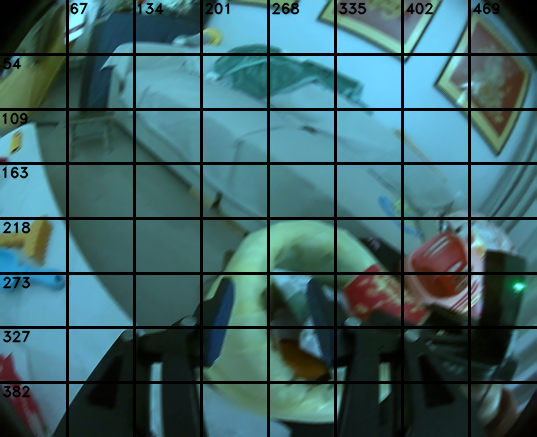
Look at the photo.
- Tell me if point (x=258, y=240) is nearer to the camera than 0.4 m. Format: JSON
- {"result": true}
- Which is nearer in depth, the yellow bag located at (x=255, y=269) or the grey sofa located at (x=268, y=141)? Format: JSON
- {"result": "yellow bag"}
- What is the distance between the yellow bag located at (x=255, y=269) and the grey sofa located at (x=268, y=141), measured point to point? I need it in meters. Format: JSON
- {"result_m": 0.649}
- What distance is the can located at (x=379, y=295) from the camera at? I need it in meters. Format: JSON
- {"result_m": 0.167}
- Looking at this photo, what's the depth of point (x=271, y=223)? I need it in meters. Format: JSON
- {"result_m": 0.769}
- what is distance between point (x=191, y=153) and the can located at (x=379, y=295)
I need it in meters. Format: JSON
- {"result_m": 0.868}
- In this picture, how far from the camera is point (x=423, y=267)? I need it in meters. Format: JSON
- {"result_m": 0.382}
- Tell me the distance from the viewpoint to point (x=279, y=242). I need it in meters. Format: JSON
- {"result_m": 0.222}
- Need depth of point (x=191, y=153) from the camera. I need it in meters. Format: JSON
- {"result_m": 0.809}
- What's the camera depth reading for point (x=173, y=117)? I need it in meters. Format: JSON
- {"result_m": 0.762}
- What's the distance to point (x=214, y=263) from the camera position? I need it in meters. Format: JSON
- {"result_m": 0.775}
